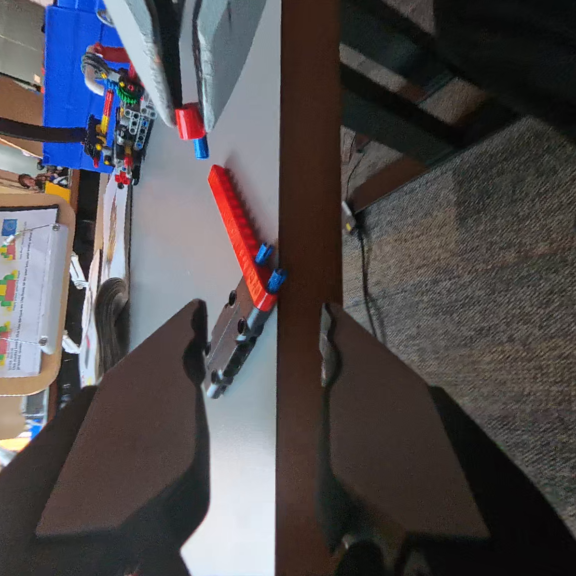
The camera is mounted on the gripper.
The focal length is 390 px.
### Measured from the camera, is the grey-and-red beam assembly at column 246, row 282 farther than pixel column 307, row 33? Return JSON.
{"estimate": false}

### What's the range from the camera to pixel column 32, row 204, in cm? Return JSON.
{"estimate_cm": 65.3}

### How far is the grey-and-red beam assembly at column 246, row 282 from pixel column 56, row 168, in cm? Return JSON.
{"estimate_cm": 267.9}

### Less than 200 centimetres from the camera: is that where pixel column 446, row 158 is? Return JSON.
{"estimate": true}

